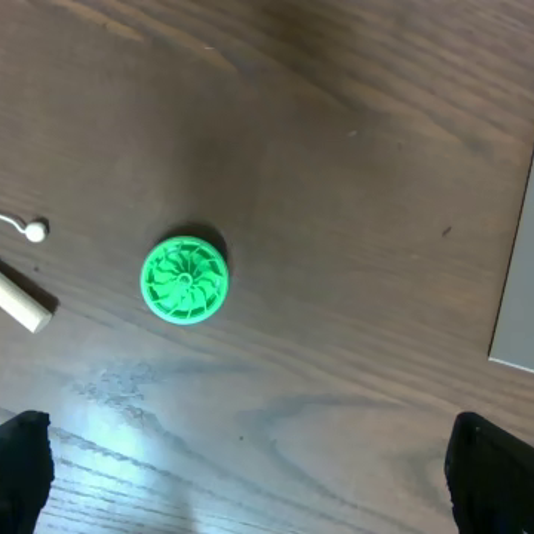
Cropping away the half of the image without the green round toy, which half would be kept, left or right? Left.
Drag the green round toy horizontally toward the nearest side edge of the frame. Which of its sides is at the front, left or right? Left.
